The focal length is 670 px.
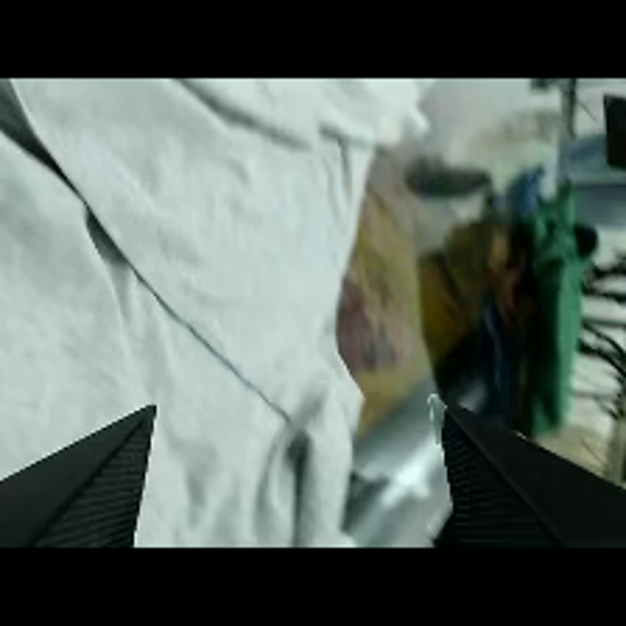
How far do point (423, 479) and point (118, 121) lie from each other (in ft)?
1.836

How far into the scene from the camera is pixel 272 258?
0.476 m

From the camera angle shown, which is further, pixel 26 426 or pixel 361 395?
pixel 361 395

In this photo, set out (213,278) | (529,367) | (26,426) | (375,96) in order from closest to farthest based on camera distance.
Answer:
(26,426) → (213,278) → (375,96) → (529,367)

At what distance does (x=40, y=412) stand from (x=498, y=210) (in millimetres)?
709

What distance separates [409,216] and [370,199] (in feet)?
0.281

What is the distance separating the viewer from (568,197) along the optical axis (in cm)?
94.8

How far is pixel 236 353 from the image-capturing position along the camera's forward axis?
430 millimetres

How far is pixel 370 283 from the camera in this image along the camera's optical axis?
61.1 cm

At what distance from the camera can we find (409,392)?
2.359 ft

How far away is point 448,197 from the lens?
2.427ft

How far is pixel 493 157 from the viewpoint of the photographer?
84.2cm

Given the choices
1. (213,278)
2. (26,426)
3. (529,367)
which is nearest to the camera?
(26,426)

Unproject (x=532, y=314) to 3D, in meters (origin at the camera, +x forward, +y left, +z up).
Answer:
(0.862, -0.309, 0.012)

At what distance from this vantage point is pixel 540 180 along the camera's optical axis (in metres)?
0.964

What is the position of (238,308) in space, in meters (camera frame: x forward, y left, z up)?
(0.437, 0.035, 0.010)

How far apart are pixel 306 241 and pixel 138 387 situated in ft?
0.661

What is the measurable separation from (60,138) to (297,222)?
21.6cm

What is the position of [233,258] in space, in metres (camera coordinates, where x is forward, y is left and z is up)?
(0.439, 0.038, 0.043)

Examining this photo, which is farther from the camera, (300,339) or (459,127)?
(459,127)

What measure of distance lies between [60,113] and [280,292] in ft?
0.681

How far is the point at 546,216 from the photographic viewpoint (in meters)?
0.900
